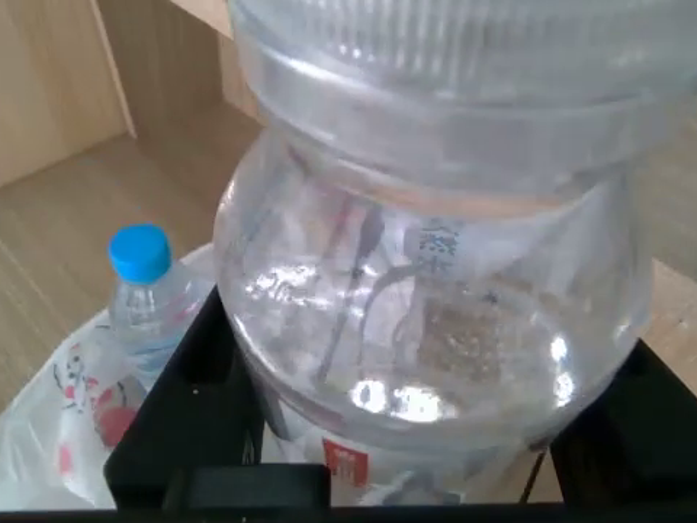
Query: From the camera, how far is the spot at pixel (687, 218)? No need to be exact.
Result: About 0.23m
Query: Looking at this photo, what's the depth of the spot at pixel (129, 323)? No need to be exact.
Result: About 0.25m
Query: Between the spot at pixel (667, 193) and the spot at pixel (79, 38), which is at greater depth?
Result: The spot at pixel (79, 38)
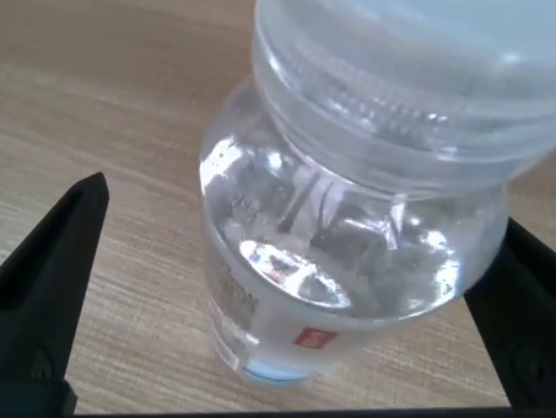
Query: From the camera, how far is the spot at pixel (185, 317)? No need to be exact.
Result: About 0.20m
Query: Looking at this photo, what's the depth of the spot at pixel (100, 358)? No need to be exact.
Result: About 0.19m
Query: Between the spot at pixel (182, 141) and the spot at pixel (146, 17), which is at greater depth?
Result: The spot at pixel (146, 17)
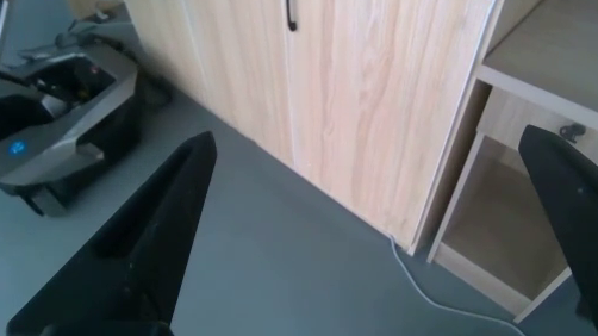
Query: From the camera, how far is the spot at pixel (72, 13)? No need to be exact.
Result: About 1.76m
Query: Looking at this photo, what's the depth of the spot at pixel (160, 63)? No need to be exact.
Result: About 1.42m
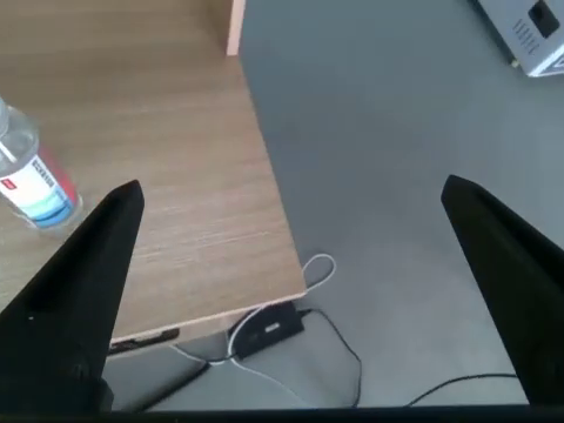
Query: From the camera, how far is the spot at pixel (143, 82)? No need to be exact.
Result: About 0.46m
Query: Looking at this photo, what's the depth of the spot at pixel (223, 309)? No need to be exact.
Result: About 0.40m
